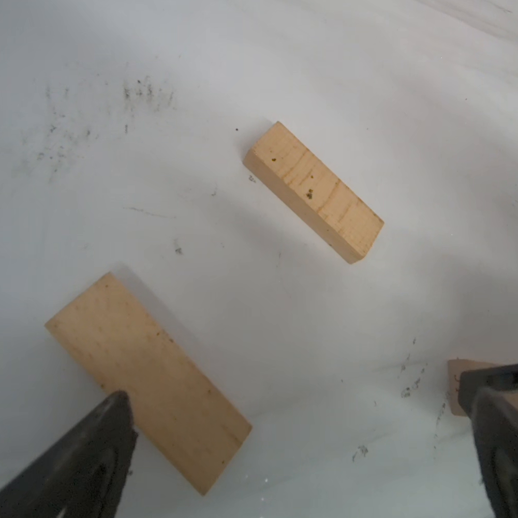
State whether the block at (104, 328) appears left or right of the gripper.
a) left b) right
a) left
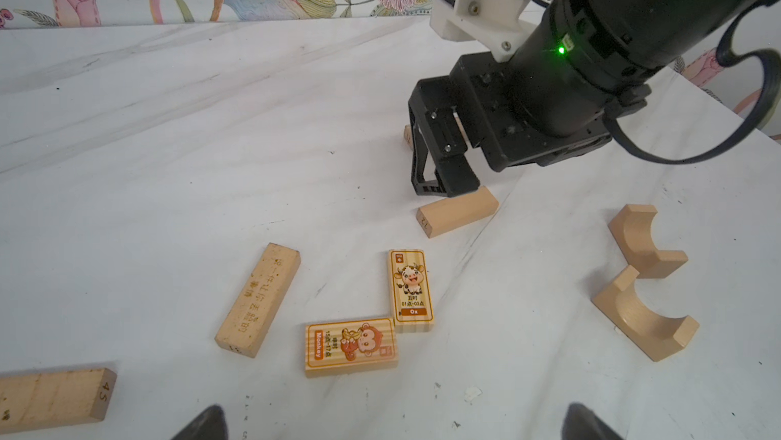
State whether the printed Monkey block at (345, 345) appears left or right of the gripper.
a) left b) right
a) left
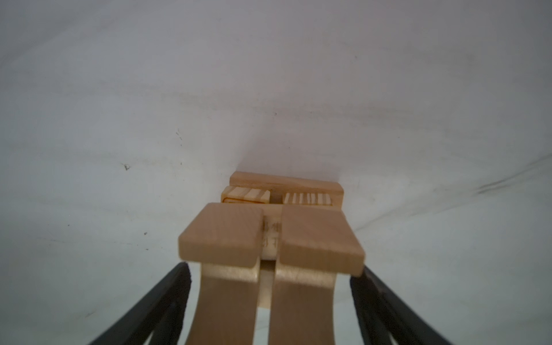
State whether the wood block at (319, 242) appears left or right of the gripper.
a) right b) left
a) right
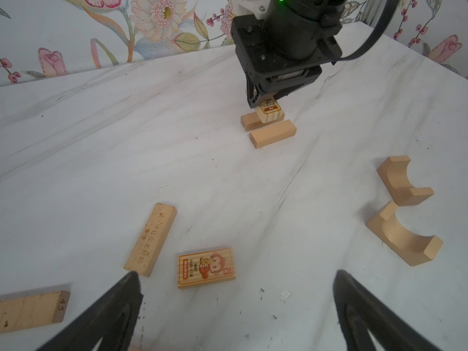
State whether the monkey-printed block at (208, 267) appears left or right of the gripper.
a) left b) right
a) left
